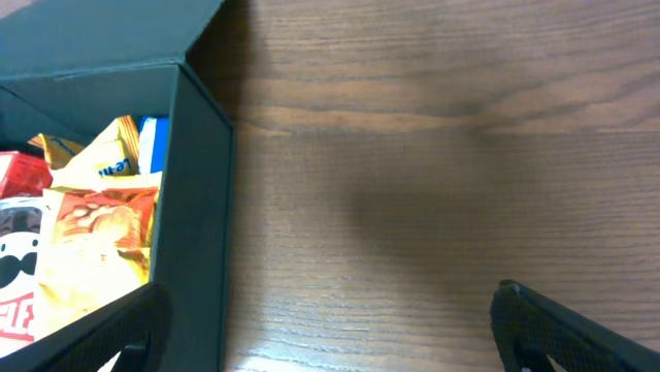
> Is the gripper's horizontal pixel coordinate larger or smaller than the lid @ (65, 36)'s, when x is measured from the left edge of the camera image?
larger
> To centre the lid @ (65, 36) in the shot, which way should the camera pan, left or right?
left
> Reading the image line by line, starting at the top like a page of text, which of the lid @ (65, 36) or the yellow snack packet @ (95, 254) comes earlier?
the lid
